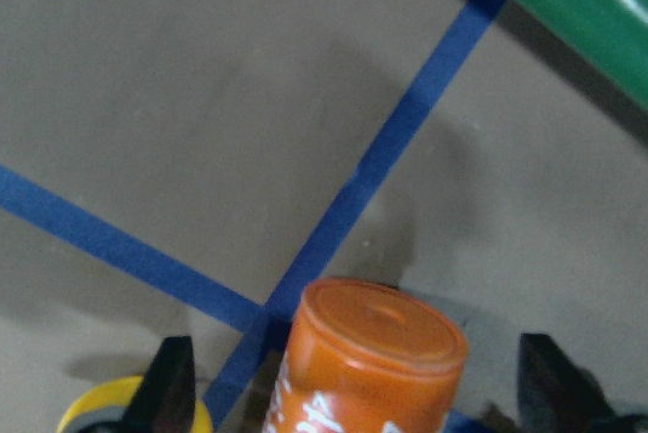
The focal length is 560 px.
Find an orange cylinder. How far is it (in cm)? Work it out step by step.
Position in the image: (373, 360)
Endpoints: (287, 349), (453, 396)
Apparent size = √((453 − 287)² + (396 − 349)²) = 173 px
True size ≈ 4.4 cm
Distance from the camera = focal length × true size / apparent size = 560 × 4.4 / 173 = 14.2 cm
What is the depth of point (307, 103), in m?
0.162
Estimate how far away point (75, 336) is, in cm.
16.1
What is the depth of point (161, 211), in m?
0.160
